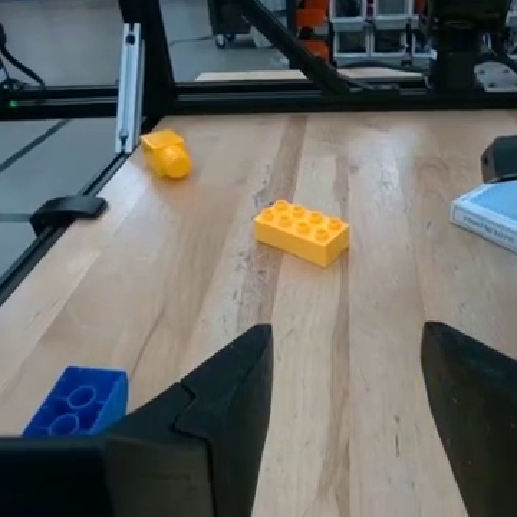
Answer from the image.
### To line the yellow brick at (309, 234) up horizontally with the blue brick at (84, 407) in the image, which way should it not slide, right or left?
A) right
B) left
A

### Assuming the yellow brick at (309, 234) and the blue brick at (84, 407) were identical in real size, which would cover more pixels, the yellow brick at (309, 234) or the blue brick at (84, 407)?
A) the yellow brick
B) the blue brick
B

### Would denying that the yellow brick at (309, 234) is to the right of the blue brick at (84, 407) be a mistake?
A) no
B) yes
B

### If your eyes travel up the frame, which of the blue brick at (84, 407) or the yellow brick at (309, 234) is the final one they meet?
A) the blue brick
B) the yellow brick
B

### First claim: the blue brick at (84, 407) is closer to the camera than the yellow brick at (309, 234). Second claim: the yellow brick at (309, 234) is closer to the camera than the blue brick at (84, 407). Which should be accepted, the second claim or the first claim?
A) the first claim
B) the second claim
A

